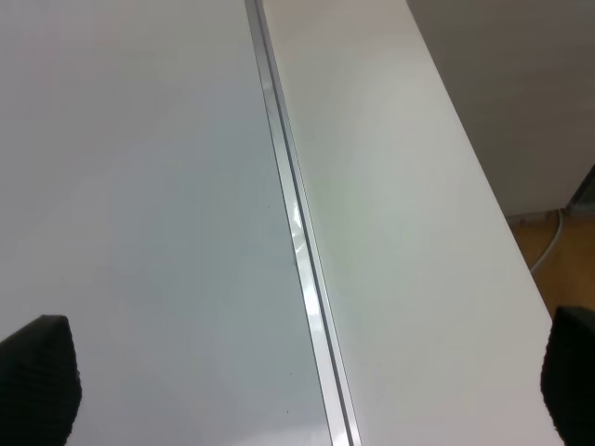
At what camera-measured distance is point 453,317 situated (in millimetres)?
378

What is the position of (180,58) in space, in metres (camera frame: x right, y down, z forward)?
(-0.114, -0.159, 0.546)

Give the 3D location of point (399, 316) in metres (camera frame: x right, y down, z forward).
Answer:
(0.066, 0.061, 0.377)

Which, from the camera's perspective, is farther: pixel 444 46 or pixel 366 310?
pixel 444 46

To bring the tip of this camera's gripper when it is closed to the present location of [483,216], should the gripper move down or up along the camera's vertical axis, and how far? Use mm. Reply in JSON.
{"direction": "up", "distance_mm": 35}

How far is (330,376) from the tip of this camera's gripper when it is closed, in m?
0.238

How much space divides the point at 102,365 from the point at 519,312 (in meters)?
0.270

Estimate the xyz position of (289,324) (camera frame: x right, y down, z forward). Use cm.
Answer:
(-0.7, 6.6, 37.0)

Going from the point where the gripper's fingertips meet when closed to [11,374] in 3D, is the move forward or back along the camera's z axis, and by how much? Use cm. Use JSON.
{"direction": "back", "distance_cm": 2.7}

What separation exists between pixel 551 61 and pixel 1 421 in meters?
0.933

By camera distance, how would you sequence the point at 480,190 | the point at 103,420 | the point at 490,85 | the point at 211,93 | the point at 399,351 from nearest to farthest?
the point at 103,420 < the point at 399,351 < the point at 480,190 < the point at 211,93 < the point at 490,85

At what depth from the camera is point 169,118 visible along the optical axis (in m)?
0.492

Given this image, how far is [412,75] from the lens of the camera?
54.1cm

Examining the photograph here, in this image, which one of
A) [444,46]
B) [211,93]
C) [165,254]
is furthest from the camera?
[444,46]

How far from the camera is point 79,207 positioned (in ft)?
1.401

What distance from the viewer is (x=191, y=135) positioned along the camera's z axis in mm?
479

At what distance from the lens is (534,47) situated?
2.757 ft

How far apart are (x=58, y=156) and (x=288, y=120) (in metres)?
0.191

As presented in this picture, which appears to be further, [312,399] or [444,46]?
[444,46]

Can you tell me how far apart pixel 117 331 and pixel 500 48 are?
2.302 ft

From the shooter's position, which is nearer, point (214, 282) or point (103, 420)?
point (103, 420)

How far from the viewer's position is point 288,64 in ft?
1.791

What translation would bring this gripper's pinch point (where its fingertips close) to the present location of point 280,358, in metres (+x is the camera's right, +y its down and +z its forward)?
(-0.015, 0.054, 0.236)

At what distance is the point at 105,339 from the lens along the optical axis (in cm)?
36.0

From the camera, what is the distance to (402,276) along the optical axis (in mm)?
397

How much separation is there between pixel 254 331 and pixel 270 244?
0.231ft

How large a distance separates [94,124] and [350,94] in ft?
0.741
